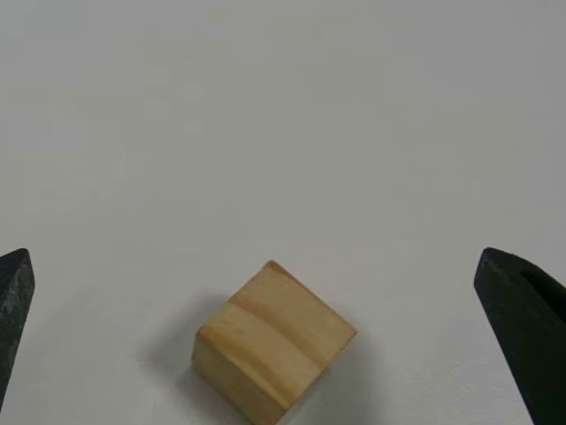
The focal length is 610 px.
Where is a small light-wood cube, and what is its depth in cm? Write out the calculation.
Pixel: (276, 336)
Opposite edges: (221, 394), (312, 293)
Apparent size = √((312 - 221)² + (394 - 293)²) = 136 px
Real size ≈ 3.1 cm
Distance from the camera = focal length · real size / apparent size = 610 · 3.1 / 136 = 13.9 cm
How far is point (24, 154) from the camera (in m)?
0.175
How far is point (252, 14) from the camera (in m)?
0.206
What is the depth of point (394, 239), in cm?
17.2
